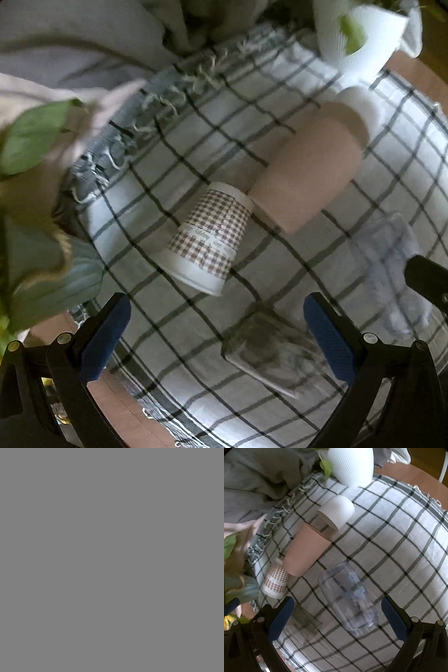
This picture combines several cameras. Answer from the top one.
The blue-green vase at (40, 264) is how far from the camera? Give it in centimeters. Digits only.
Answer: 14.7
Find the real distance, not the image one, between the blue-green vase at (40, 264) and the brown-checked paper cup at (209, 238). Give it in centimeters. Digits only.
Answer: 17.2
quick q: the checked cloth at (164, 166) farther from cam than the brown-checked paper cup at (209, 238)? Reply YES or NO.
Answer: YES
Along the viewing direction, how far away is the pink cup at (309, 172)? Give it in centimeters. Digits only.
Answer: 16.6
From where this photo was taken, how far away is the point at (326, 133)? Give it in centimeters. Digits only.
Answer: 15.9
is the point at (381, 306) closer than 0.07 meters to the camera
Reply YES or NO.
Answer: NO
